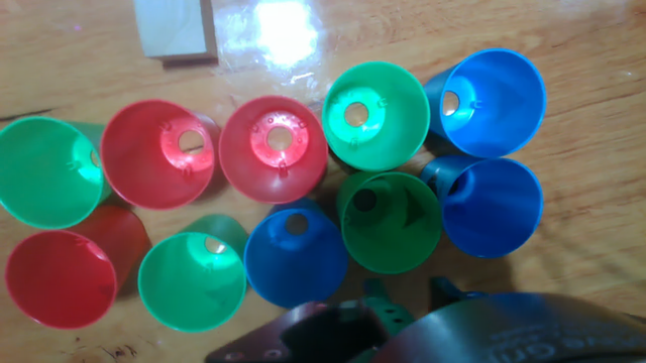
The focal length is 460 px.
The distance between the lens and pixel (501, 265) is 447mm.
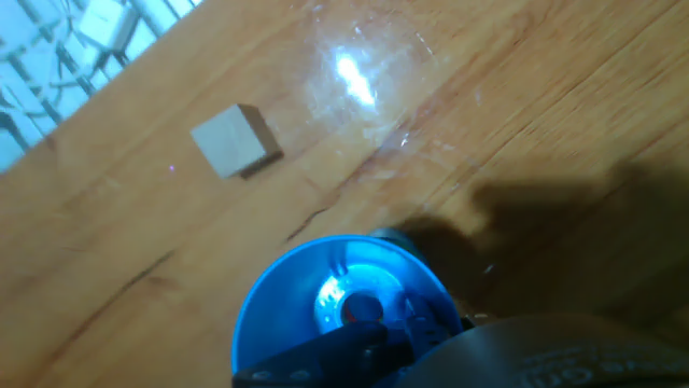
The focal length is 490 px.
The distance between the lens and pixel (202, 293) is 484mm.
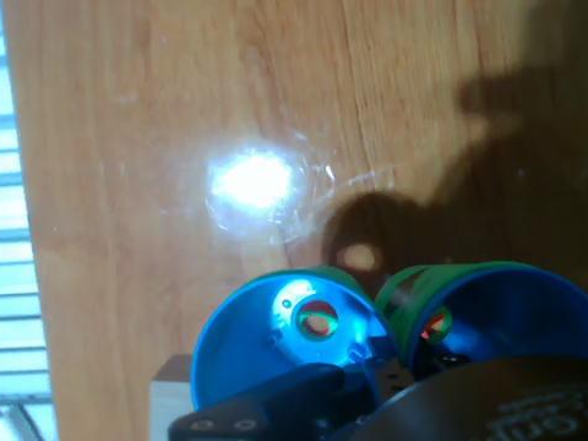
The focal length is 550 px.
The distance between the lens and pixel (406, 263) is 426mm.
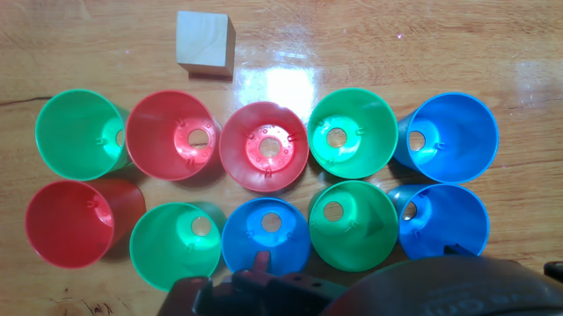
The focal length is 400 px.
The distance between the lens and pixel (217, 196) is 429mm.
